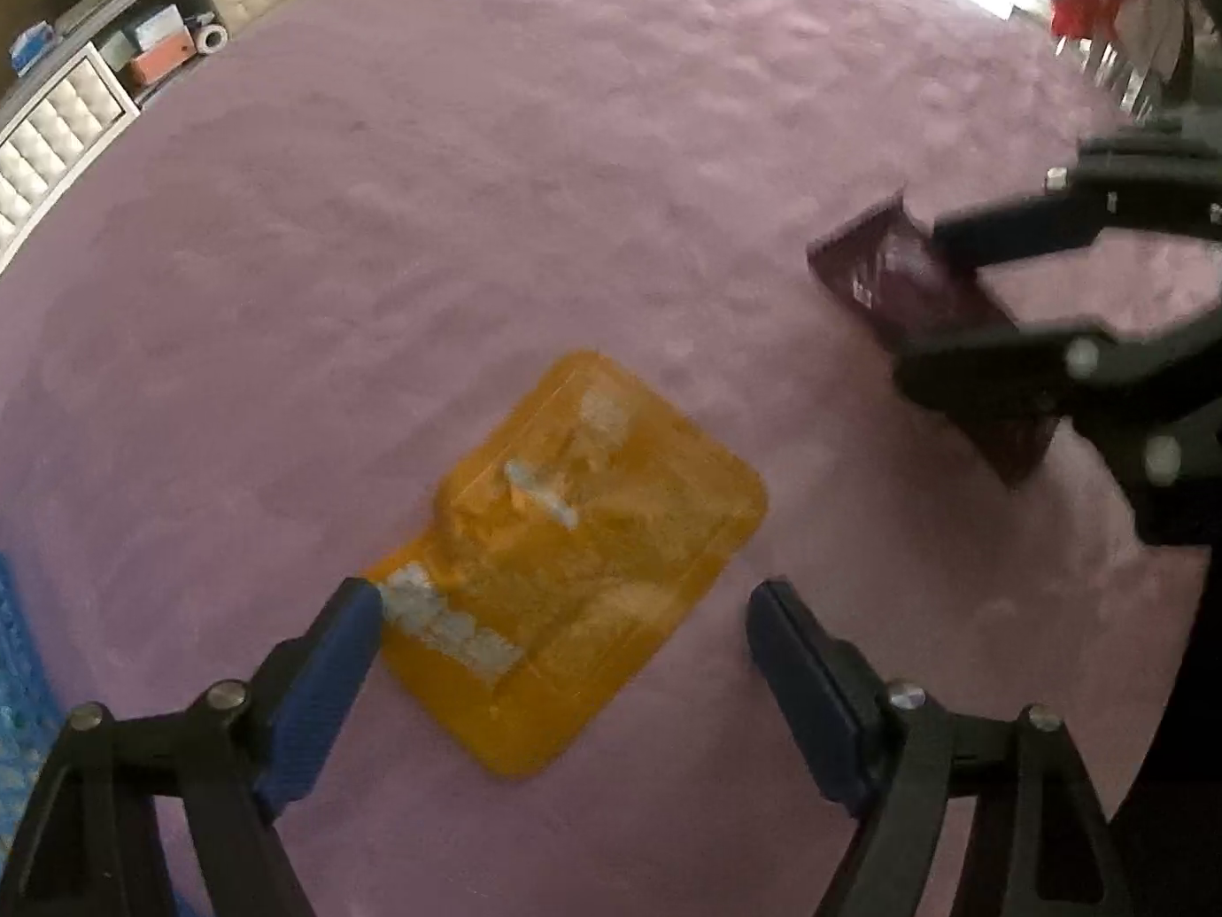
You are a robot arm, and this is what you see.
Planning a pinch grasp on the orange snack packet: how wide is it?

A gripper closing on the orange snack packet needs an opening of about 2.5 inches.

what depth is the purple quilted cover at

The distance from the camera to the purple quilted cover is 6.6 inches.

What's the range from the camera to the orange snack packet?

From where the picture was taken, the orange snack packet is about 4.8 inches away.

